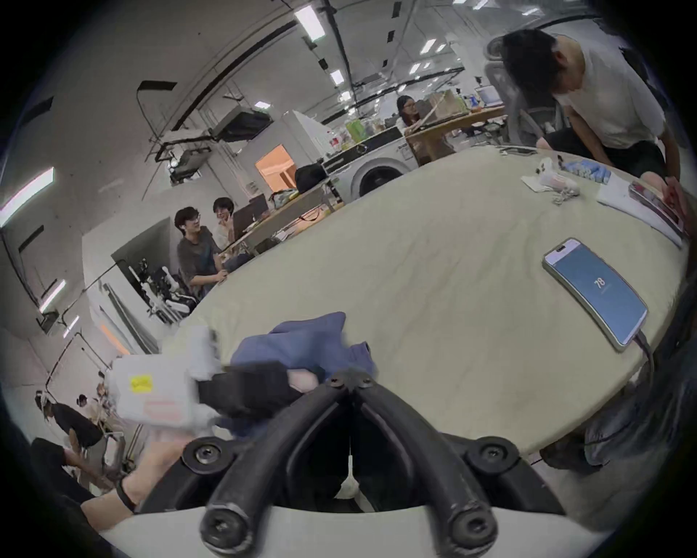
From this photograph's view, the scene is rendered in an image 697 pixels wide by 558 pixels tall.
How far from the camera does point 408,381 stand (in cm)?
18.4

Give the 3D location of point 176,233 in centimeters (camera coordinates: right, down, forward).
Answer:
(-427.9, -115.5, 389.4)

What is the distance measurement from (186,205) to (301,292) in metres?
5.924

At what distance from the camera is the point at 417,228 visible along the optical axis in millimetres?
423

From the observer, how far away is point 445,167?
75.3 centimetres

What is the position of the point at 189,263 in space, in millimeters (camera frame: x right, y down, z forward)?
(-1325, -130, 1392)

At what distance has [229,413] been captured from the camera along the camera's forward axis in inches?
5.59

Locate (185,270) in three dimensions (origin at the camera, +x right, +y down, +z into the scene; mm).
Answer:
(-1391, -77, 1405)

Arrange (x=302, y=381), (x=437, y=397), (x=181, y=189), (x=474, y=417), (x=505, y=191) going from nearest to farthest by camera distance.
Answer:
(x=474, y=417) < (x=437, y=397) < (x=302, y=381) < (x=505, y=191) < (x=181, y=189)

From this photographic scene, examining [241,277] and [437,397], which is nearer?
[437,397]

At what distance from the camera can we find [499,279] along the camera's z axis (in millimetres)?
213

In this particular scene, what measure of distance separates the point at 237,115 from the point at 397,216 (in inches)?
214.48

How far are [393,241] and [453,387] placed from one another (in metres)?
0.332

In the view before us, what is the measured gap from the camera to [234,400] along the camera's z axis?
0.145 metres

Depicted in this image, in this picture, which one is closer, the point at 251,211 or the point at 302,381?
the point at 302,381

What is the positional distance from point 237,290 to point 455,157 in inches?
48.49

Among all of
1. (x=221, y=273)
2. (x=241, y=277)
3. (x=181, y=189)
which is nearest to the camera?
(x=241, y=277)

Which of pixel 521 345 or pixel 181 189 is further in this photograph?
pixel 181 189

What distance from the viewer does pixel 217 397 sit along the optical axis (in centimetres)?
14.6

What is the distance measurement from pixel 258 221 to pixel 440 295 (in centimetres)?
139.1

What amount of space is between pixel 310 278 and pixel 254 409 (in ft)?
1.231

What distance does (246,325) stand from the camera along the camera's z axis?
1.578ft

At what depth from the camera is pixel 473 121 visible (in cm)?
94.2
